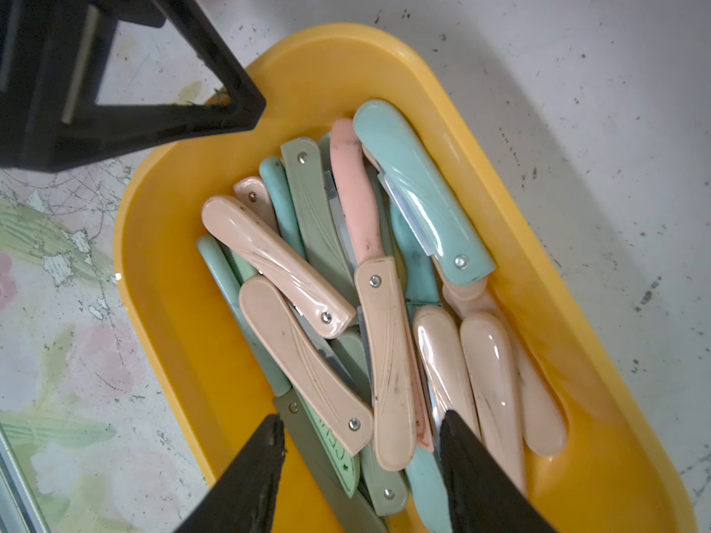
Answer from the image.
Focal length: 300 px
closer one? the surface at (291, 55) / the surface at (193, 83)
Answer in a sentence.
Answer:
The surface at (291, 55) is closest.
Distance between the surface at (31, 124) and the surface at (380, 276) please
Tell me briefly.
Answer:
Close to 4.9 in.
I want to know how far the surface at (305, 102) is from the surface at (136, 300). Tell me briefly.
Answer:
Close to 4.8 in.
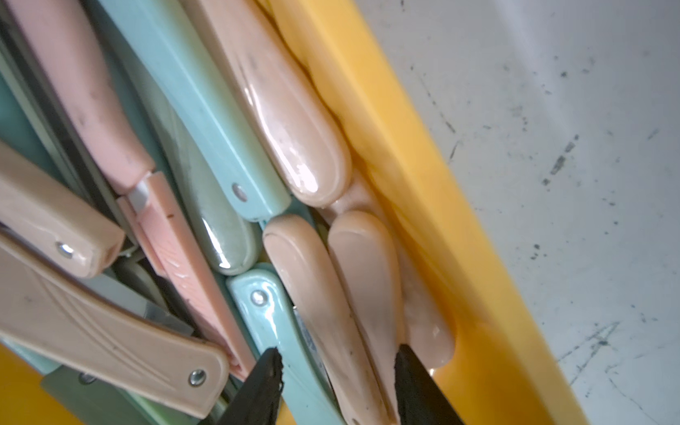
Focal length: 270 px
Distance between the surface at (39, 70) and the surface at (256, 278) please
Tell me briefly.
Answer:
Close to 3.3 in.
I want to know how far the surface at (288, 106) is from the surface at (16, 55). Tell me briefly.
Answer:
Close to 3.0 in.
